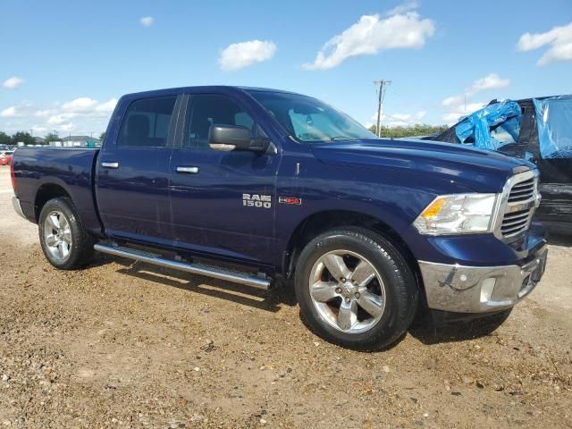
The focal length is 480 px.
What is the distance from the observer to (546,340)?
12.0ft

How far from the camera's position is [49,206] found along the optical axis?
5.50m

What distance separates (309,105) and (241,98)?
2.45ft

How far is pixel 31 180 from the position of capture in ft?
18.4

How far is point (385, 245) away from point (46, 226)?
4239 mm

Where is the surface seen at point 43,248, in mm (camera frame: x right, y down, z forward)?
(-2897, 400, 5727)

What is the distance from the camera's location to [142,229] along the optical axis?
464 cm

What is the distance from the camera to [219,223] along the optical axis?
4.00 meters

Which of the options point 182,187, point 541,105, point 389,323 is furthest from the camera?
point 541,105

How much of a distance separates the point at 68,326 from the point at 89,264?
78.0 inches

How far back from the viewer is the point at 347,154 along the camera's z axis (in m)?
3.41

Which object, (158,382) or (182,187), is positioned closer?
(158,382)

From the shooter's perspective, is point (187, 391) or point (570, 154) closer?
point (187, 391)

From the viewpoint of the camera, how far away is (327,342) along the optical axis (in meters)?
3.61

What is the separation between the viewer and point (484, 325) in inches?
153

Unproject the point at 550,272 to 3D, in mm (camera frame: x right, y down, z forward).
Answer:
(2942, 642, 5344)

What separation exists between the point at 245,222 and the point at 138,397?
1.53 meters

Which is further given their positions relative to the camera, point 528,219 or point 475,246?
point 528,219

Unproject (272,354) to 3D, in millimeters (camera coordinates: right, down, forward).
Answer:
(-99, 1002, 3436)

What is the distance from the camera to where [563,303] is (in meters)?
4.44

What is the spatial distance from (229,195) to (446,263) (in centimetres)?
176

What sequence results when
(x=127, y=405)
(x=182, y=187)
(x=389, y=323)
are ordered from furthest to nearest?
(x=182, y=187) > (x=389, y=323) > (x=127, y=405)

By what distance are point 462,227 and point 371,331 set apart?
95 cm
